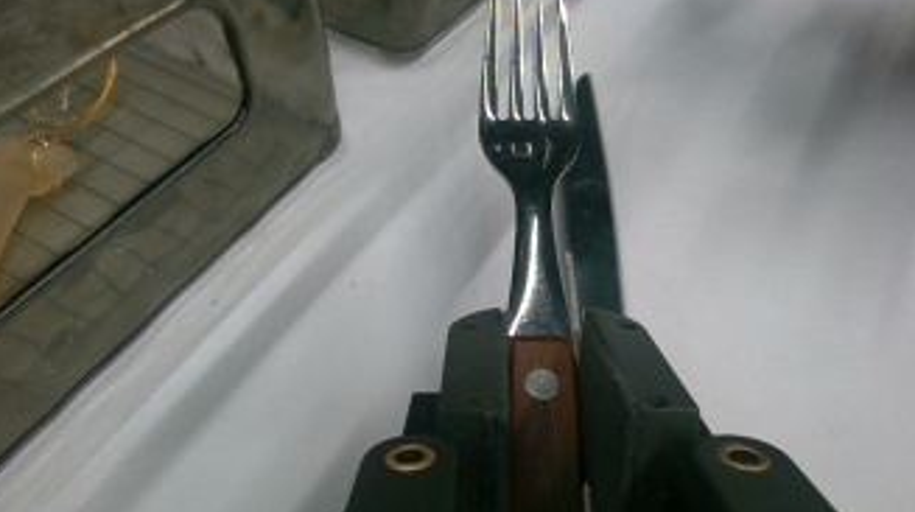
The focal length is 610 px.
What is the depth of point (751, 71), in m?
0.221
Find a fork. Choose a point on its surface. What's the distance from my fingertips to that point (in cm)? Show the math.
Where the fingertips would meet: pixel (542, 356), depth ~ 11.2 cm
Fork: pixel (530, 138), depth ~ 13.4 cm
Ahead = object depth - fingertip depth = 13.4 - 11.2 = 2.2 cm
Right of the fingertips ~ 0.0 cm
Down from the fingertips ~ -4.7 cm
Straight-line distance = sqrt(ahead**2 + right**2 + down**2) = sqrt(2.2**2 + 0.0**2 + (-4.7)**2) = 5.2 cm
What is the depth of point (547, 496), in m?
0.084
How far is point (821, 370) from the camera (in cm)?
15.1
